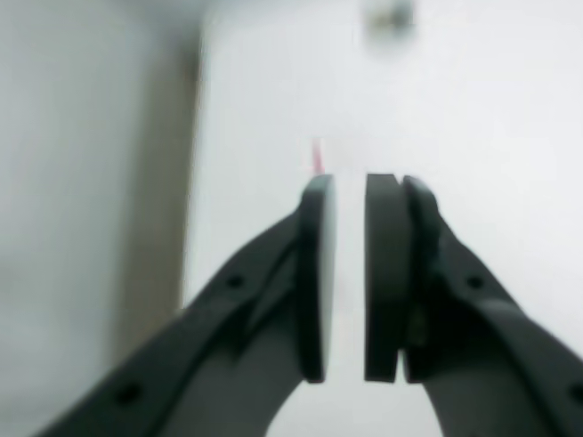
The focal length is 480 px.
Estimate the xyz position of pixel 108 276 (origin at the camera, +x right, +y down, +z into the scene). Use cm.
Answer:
(-20.9, 6.8, 59.8)

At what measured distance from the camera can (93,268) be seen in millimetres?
585

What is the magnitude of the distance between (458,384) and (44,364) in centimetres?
54.8

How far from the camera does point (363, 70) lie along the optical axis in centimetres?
48.1

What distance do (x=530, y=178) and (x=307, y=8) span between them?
31.4 cm

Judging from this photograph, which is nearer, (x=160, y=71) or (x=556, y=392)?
(x=556, y=392)

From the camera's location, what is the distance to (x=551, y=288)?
1.117 feet

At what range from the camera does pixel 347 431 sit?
38.6cm

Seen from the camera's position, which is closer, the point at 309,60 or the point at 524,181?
the point at 524,181

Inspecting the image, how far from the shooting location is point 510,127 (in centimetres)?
39.2

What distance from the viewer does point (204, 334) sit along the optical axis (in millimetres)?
74

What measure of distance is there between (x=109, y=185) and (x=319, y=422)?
1.242ft

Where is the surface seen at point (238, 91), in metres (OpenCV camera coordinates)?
(-0.055, -0.140, 0.555)

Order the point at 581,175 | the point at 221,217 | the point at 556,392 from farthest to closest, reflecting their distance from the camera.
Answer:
1. the point at 221,217
2. the point at 581,175
3. the point at 556,392

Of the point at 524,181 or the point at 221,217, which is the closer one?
the point at 524,181

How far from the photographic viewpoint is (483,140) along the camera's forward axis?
40.0cm

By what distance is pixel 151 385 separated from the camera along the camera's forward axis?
0.212ft

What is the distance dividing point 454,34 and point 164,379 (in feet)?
1.499

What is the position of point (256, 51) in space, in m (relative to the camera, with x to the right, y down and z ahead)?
(-0.036, -0.187, 0.559)

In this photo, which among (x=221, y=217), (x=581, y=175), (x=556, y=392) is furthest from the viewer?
(x=221, y=217)

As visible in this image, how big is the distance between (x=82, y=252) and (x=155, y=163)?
15.3cm

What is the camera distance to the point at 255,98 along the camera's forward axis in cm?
54.0

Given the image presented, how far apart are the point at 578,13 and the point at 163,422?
468mm
